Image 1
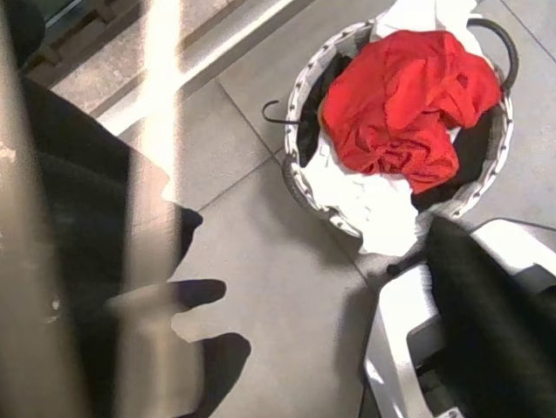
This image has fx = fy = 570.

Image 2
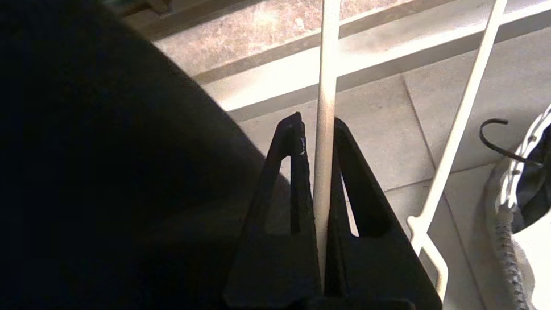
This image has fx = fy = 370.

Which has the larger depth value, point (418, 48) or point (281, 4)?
point (418, 48)
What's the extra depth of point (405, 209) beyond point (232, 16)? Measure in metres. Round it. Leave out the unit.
0.13
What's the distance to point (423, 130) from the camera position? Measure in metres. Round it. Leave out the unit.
0.75
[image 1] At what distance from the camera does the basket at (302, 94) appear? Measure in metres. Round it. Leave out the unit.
1.03
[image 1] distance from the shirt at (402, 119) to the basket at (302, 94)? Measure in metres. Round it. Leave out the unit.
0.21
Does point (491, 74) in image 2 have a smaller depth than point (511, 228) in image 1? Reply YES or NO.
YES.
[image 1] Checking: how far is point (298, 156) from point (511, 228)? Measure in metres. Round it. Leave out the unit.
0.39
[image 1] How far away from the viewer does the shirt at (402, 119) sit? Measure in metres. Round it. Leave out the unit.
0.89
